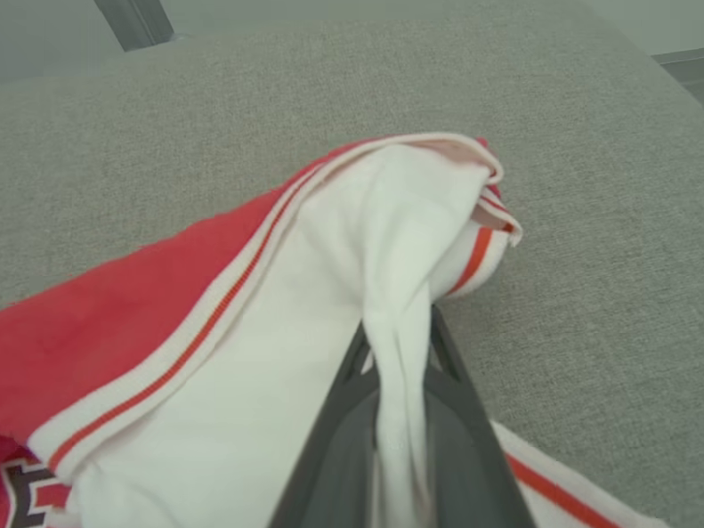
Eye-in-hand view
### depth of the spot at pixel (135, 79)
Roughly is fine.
~0.31 m

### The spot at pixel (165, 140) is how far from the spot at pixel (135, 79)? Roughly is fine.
~0.08 m

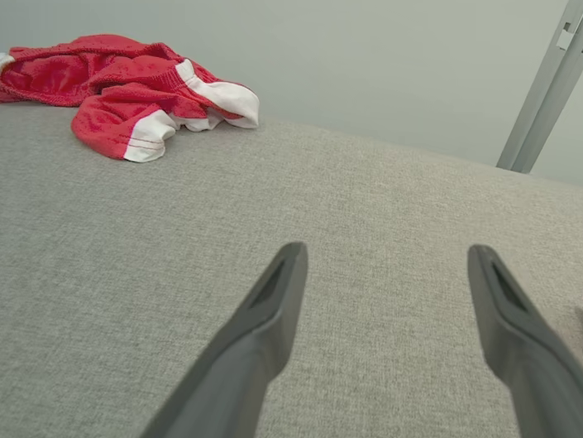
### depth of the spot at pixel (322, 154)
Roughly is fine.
~0.37 m

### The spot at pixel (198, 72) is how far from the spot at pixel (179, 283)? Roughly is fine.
~0.22 m

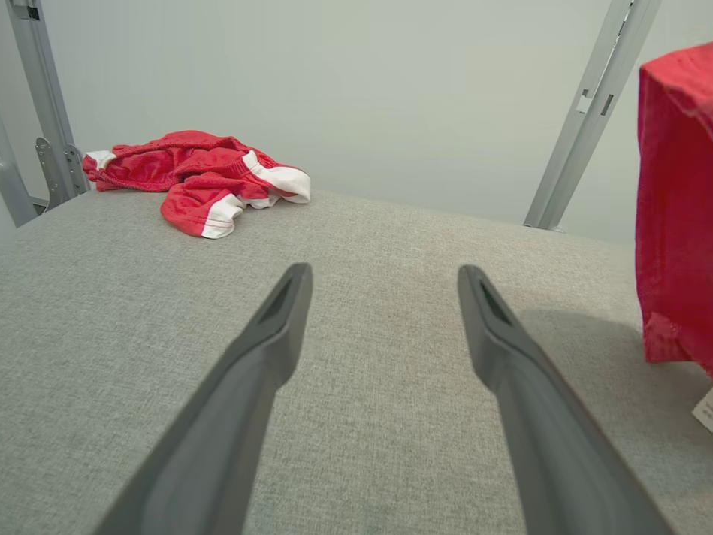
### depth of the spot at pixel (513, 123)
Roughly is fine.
~0.63 m

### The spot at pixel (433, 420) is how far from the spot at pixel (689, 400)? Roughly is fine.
~0.18 m

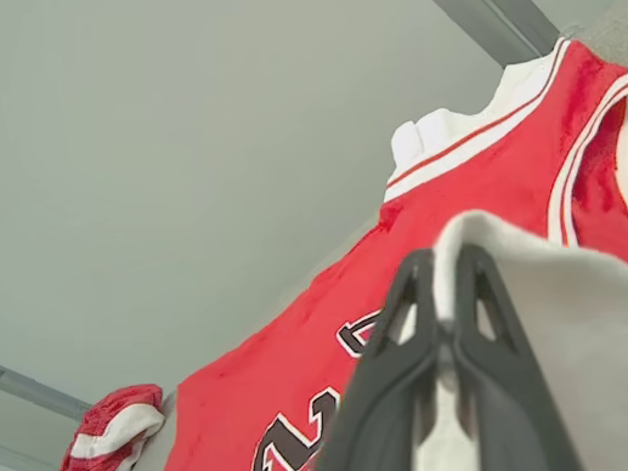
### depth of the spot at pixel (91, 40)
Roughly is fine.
~0.72 m

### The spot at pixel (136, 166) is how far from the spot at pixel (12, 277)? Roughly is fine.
~0.32 m

